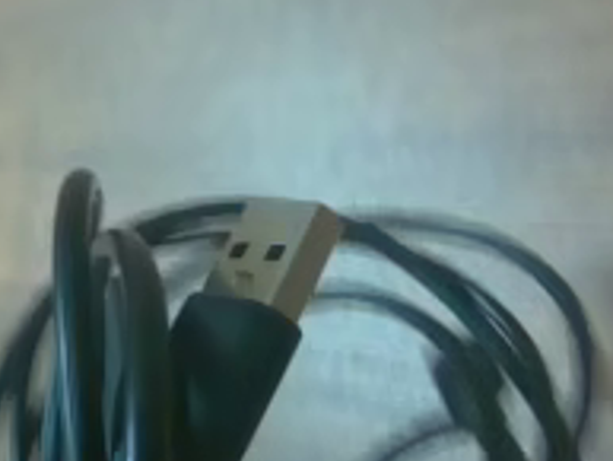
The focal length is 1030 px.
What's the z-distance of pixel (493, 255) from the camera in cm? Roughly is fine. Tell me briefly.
Somewhere near 25 centimeters.
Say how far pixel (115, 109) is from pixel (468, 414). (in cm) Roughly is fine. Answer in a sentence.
That's roughly 17 centimeters.
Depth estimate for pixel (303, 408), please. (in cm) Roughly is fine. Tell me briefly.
Somewhere near 28 centimeters.
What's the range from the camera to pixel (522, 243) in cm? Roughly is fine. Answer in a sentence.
That's 25 centimeters.
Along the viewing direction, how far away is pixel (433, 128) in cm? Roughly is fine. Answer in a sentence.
I'd say 27 centimeters.
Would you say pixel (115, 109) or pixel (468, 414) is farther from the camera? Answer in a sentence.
The more distant is pixel (115, 109).
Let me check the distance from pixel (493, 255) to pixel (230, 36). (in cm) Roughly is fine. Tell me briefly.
12 centimeters or so.
